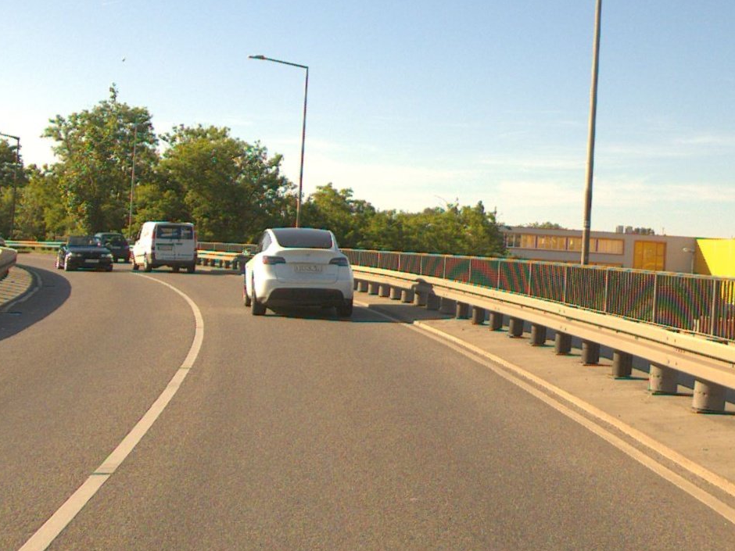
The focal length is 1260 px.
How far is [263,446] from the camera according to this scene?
9208mm

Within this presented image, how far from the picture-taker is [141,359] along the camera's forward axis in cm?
1540

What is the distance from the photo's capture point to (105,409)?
36.4 ft

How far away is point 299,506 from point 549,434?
10.7ft

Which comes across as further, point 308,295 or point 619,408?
point 308,295

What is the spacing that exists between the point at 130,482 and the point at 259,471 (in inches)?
33.4

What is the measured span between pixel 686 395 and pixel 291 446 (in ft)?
14.3

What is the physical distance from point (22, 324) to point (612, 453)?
45.7 feet

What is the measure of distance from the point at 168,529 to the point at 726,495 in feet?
11.0

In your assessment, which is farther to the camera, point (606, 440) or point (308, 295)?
point (308, 295)

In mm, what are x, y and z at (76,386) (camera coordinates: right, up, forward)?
(-2901, -1058, 12790)

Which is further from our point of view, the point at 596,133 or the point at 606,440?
the point at 596,133

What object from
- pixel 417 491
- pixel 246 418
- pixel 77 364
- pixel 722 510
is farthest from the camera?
pixel 77 364

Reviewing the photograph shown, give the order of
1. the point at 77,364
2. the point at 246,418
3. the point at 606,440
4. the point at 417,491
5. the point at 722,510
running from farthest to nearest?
the point at 77,364 > the point at 246,418 > the point at 606,440 > the point at 417,491 > the point at 722,510

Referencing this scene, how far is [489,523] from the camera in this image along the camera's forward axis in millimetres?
6891

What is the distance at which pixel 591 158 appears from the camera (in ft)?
82.8

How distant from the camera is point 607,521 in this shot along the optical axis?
696 centimetres

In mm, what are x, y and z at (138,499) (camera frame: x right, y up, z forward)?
(-1319, -1226, 7377)

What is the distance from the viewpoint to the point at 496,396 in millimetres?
12316

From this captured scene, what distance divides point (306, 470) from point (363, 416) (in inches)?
99.5

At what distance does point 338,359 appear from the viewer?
15715 mm

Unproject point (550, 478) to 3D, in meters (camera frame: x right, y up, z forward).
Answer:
(1.19, -1.26, 8.21)

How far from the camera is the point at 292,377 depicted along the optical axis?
541 inches
